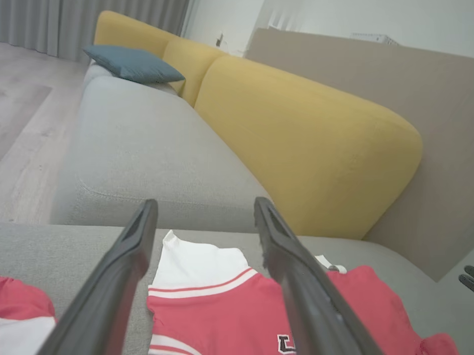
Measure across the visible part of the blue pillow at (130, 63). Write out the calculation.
Actual size ≈ 62.7 cm
Edge pixels: (85, 52), (184, 77)
Size in pixels = √((184 - 85)² + (77 - 52)²) = 102 px
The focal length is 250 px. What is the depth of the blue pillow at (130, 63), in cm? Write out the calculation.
Distance = focal length · actual size / size in pixels = 250 · 62.7 / 102 = 153.7 cm
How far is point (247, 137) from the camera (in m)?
0.965
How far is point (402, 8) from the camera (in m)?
1.047
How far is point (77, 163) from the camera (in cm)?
54.6
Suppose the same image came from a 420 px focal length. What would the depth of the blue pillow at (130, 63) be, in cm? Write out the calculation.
Distance = focal length · actual size / size in pixels = 420 · 62.7 / 102 = 258.2 cm
